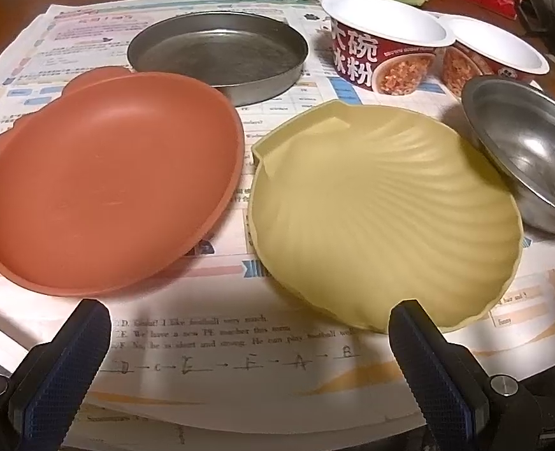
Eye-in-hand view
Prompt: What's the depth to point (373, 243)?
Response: ~193 millimeters

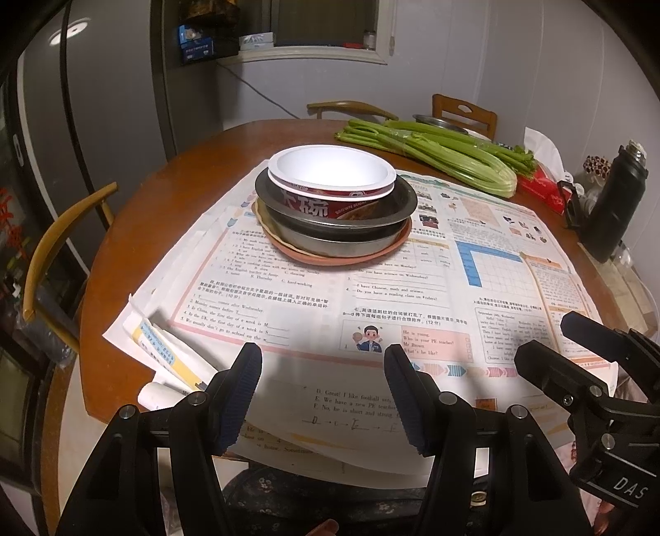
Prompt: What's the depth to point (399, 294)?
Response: ~218 millimeters

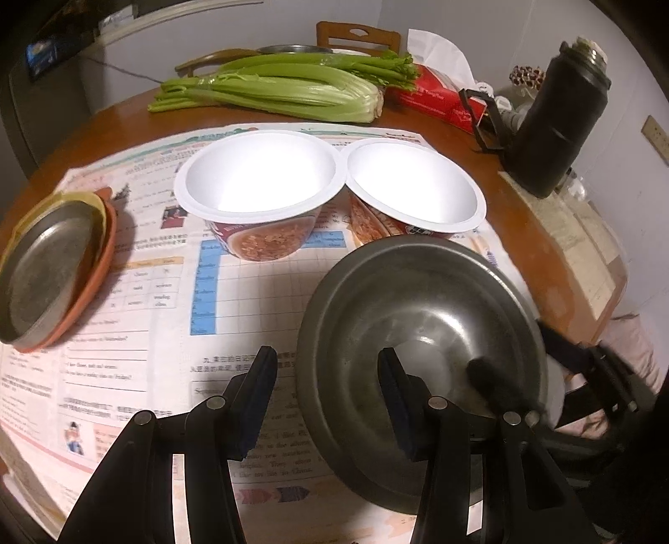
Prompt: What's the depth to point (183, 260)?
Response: ~160 millimeters

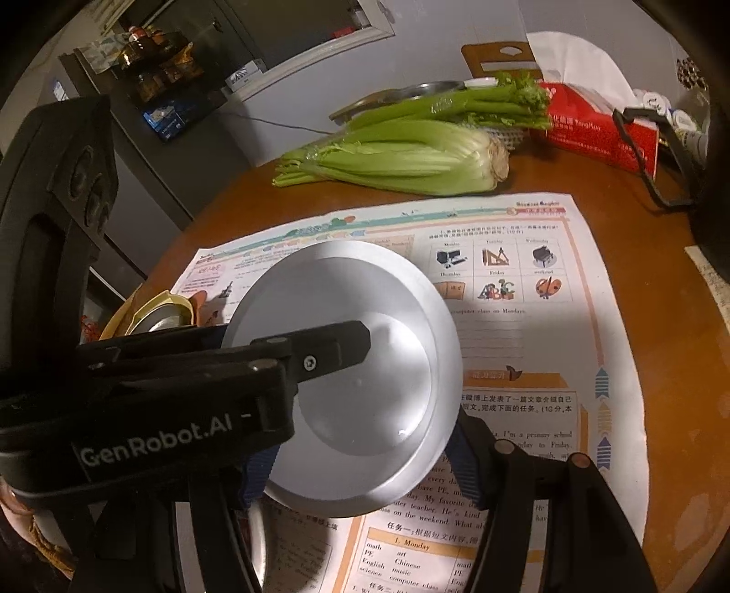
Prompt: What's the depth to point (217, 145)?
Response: ~1017 millimeters

